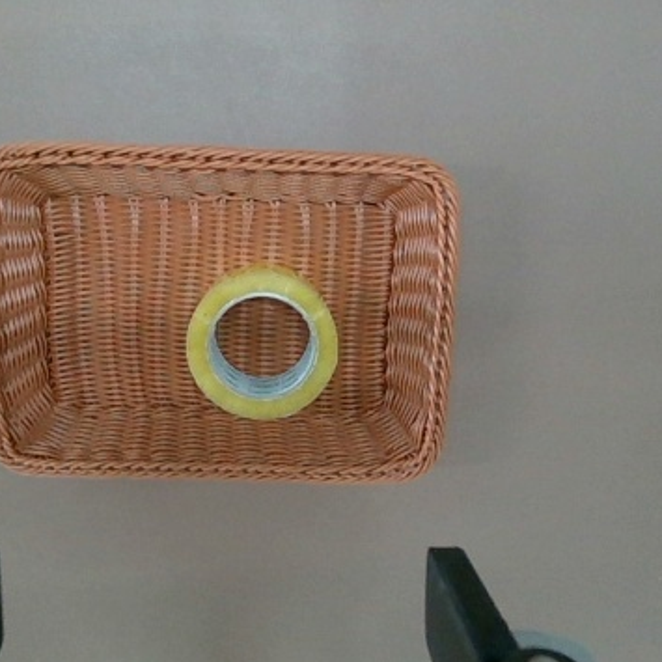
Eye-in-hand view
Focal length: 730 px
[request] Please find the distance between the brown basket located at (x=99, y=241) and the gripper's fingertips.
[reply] 16.8 inches
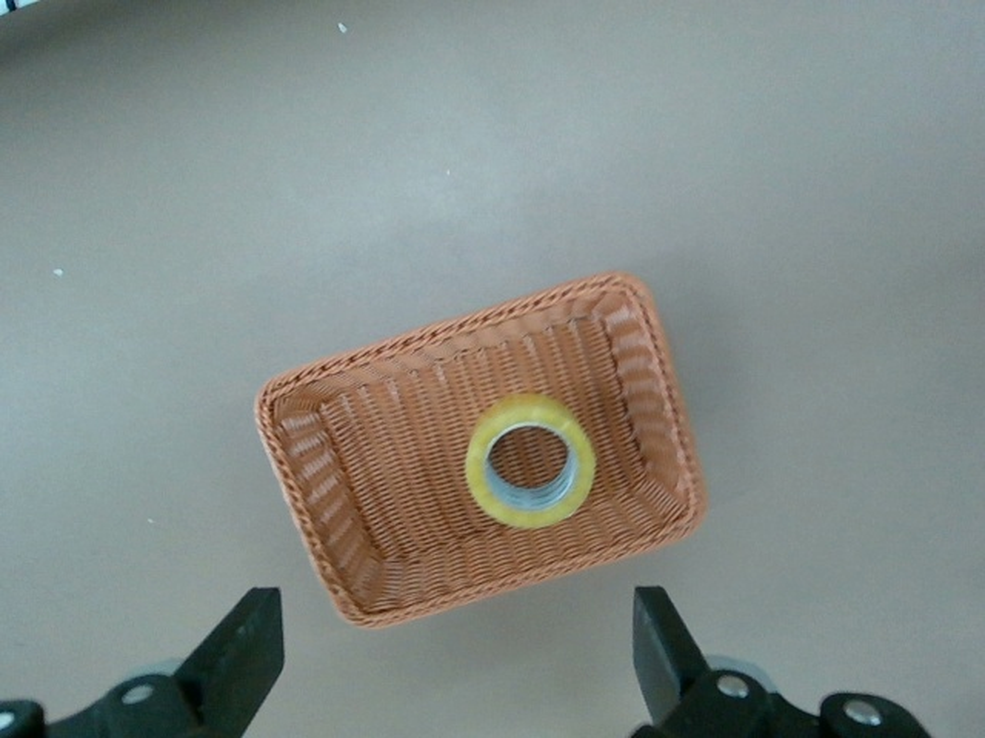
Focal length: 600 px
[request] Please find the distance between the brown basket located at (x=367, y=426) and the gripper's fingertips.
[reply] 16.0 inches
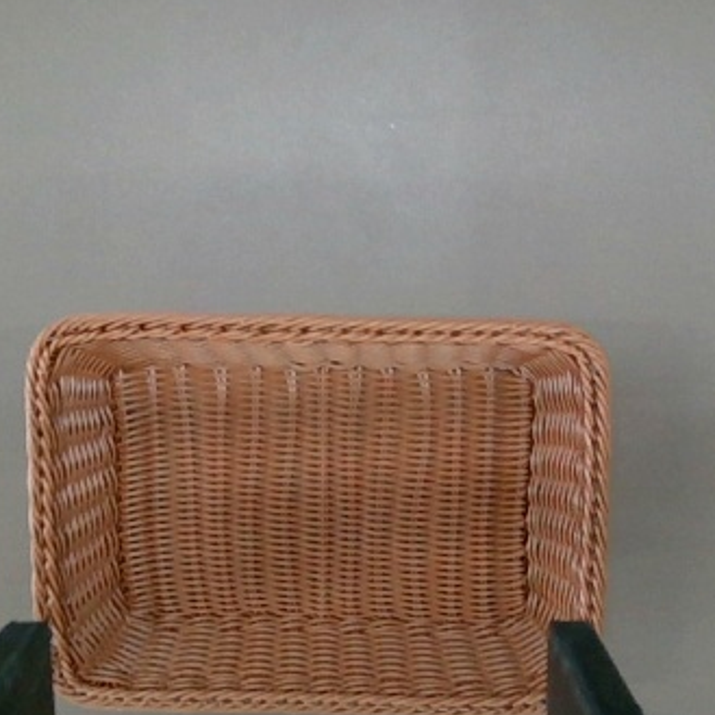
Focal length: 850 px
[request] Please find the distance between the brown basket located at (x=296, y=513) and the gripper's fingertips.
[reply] 15.7 inches
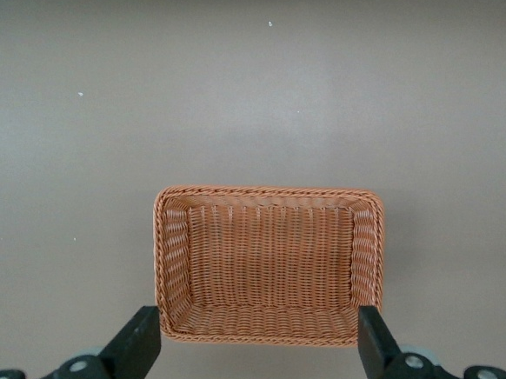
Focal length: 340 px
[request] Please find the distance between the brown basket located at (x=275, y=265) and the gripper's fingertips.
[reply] 15.8 inches
